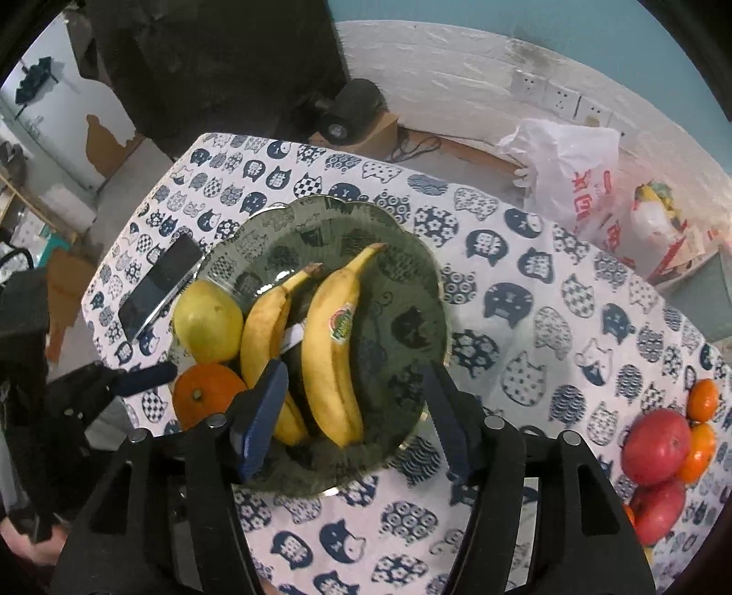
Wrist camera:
How far into the scene is point (552,351), counting from the camera? Round it. 7 inches
Is it point (428,332) or point (381,142) that's closer to the camera? point (428,332)
I want the one farther from the camera, point (492,84) or point (192,407). point (492,84)
Distance of point (362,139) from the lens? Round it. 27 inches
Give me the depth of point (168,175). Round it. 15 inches
what's the real distance point (428,332) to point (362,139)
Round it. 26 inches
